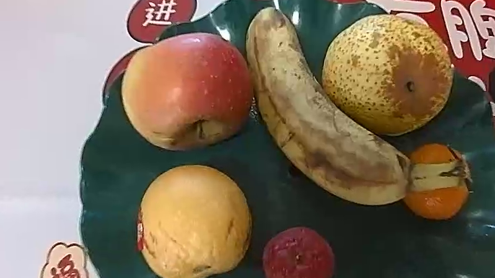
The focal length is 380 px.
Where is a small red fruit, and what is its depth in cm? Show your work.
Pixel: (298, 263)
Edge pixels: (262, 264), (334, 264)
Size in the image = 334 - 262 = 72 px
Real size ≈ 3.3 cm
Depth = focal length · real size / size in the image = 380 · 3.3 / 72 = 17.4 cm
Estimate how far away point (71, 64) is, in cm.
23.6
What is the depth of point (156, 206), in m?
0.152
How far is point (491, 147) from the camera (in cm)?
20.5
